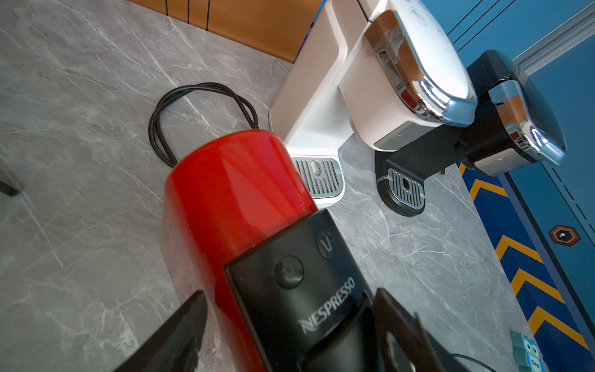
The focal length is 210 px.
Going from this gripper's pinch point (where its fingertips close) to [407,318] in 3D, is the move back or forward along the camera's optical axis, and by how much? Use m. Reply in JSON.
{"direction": "back", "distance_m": 0.019}

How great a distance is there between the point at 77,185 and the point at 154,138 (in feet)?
0.303

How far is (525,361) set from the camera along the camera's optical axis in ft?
1.316

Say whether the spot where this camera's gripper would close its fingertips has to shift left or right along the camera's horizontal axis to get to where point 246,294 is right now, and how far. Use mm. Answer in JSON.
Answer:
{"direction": "left", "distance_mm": 18}

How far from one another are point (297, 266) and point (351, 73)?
0.207 meters

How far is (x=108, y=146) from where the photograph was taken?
0.259 metres

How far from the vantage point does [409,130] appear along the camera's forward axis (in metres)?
0.197

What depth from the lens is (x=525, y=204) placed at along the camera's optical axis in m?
0.554

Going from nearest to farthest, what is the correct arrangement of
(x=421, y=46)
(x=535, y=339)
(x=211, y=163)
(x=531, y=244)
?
(x=211, y=163) → (x=421, y=46) → (x=535, y=339) → (x=531, y=244)

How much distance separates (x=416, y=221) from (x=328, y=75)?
1.202 ft

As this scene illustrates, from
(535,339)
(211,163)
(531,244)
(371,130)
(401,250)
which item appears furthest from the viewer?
(531,244)

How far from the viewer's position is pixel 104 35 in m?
0.315

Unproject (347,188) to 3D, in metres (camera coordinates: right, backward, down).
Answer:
(0.110, -0.402, 0.011)

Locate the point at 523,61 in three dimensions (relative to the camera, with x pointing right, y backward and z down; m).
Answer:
(0.631, -0.563, -0.306)

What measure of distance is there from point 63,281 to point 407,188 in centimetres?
52.7

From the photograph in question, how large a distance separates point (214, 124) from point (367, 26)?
245 millimetres

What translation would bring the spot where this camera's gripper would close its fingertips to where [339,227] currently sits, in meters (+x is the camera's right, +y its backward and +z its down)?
(0.084, -0.262, 0.021)

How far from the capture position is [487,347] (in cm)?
39.2

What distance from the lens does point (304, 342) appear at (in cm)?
7.9

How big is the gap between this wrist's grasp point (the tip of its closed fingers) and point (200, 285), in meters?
0.046

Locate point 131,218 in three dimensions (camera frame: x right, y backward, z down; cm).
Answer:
(-18.3, -23.9, 3.9)

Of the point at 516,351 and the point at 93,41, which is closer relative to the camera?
the point at 93,41

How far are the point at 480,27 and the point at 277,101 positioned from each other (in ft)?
1.745

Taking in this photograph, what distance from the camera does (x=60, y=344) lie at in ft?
0.596

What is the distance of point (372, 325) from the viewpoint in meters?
0.092

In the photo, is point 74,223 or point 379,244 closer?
point 74,223

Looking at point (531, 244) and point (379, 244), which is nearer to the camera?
point (379, 244)
